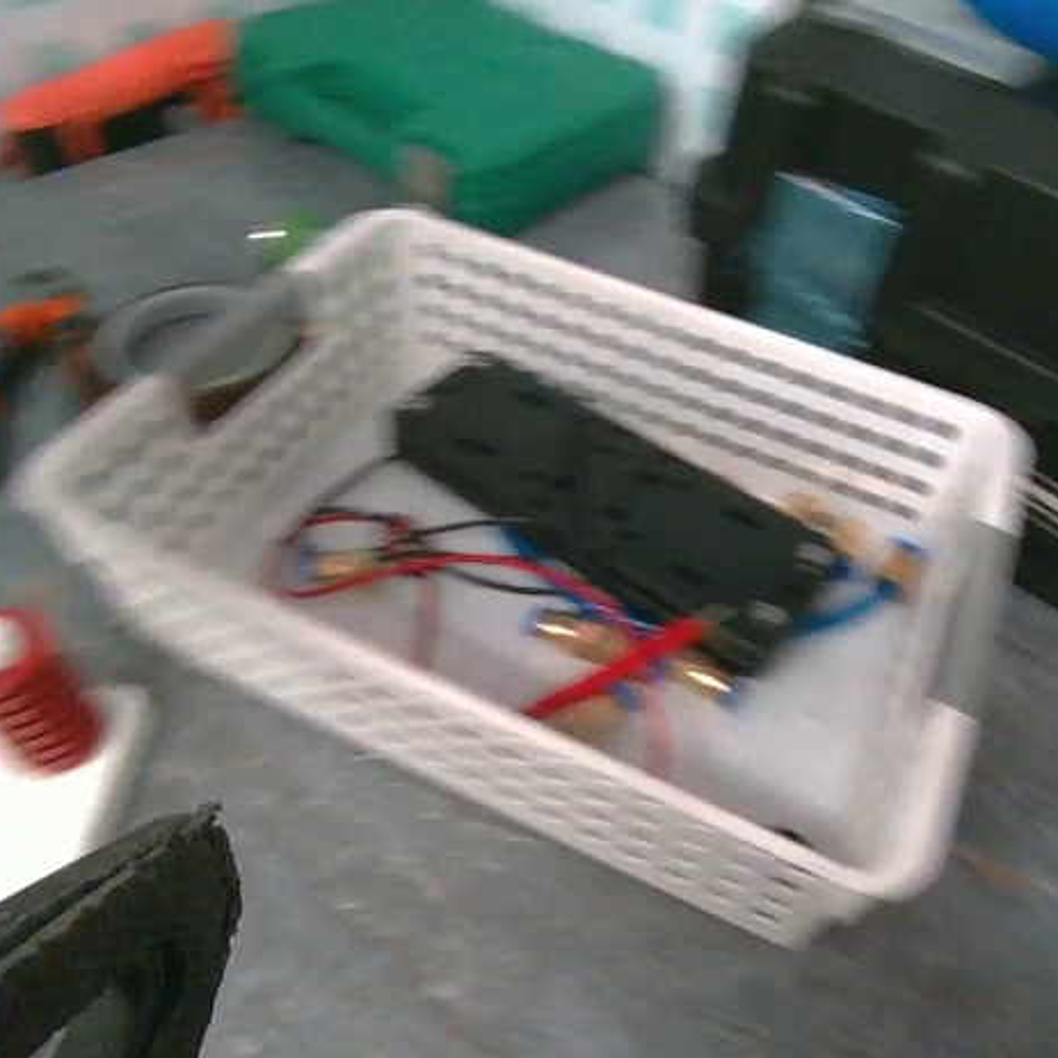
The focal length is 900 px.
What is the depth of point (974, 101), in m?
0.31
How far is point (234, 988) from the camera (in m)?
0.27
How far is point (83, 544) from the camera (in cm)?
28.2
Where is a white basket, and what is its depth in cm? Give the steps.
Pixel: (163, 503)
Opposite edges: (183, 349), (976, 720)
Apparent size = sqrt((976 - 183)^2 + (720 - 349)^2) = 875 px
Physical size ≈ 29.6 cm
Depth = focal length * physical size / apparent size = 900 * 29.6 / 875 = 30.4 cm
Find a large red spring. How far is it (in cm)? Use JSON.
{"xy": [1, 661], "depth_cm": 25.8}
